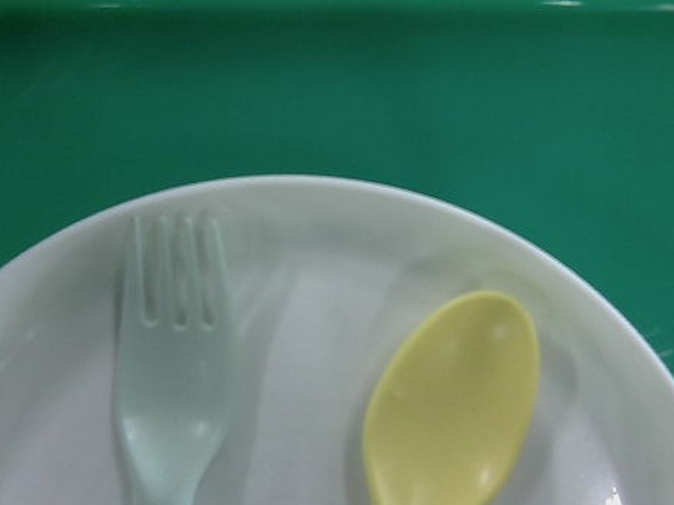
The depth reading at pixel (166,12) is 156 millimeters.
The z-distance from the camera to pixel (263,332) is 153 millimeters.
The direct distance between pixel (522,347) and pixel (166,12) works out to 109 millimeters.
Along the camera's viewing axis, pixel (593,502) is 151 millimeters out.
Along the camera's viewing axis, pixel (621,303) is 157 millimeters out.
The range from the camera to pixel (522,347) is 145 millimeters.
